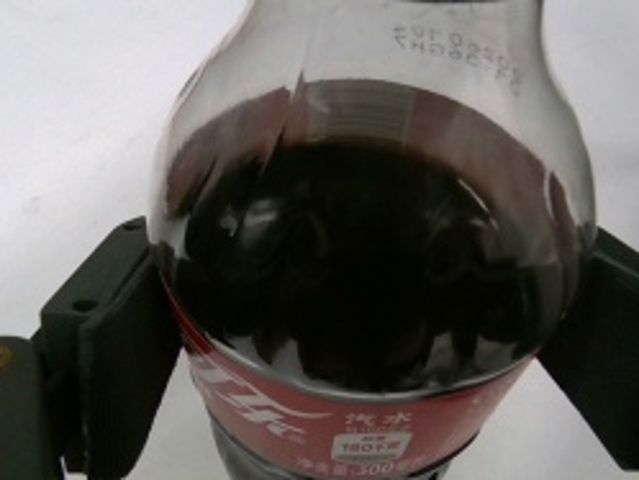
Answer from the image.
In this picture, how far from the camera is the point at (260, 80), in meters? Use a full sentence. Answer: Seen from the camera, the point at (260, 80) lies at a depth of 0.069 meters.
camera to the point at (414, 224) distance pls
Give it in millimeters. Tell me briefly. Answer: The point at (414, 224) is at a depth of 65 millimeters.
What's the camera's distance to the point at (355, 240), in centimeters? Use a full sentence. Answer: The distance between the lens and the point at (355, 240) is 6.6 centimeters.
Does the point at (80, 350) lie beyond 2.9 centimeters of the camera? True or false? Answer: True.
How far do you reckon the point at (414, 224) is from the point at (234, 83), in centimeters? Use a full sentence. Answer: The actual distance between the point at (414, 224) and the point at (234, 83) is close to 2.9 centimeters.
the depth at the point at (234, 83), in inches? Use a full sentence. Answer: The z-distance from the camera to the point at (234, 83) is 2.8 inches.
